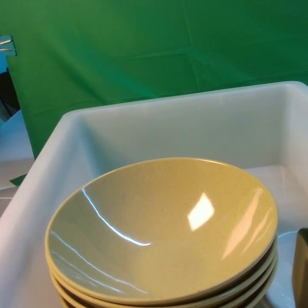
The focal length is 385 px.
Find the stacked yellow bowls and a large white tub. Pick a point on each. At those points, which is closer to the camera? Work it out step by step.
Stacked yellow bowls: at (163, 227), depth ~ 42.2 cm
Large white tub: at (181, 107), depth ~ 63.9 cm
Compare the depths: 42.2 < 63.9
Closer: stacked yellow bowls
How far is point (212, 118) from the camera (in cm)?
65.0
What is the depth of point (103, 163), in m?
0.68
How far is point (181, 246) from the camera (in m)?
0.41
